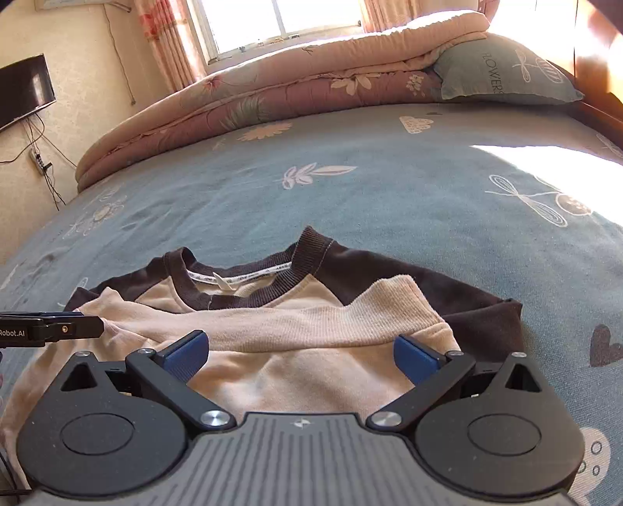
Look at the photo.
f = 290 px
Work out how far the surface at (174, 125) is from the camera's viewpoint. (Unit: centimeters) 90 cm
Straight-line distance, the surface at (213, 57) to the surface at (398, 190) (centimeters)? 263 cm
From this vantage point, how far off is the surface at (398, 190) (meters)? 0.32 m
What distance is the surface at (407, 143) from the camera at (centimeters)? 43 cm
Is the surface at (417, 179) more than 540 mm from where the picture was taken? No
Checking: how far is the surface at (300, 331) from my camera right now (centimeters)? 17 cm
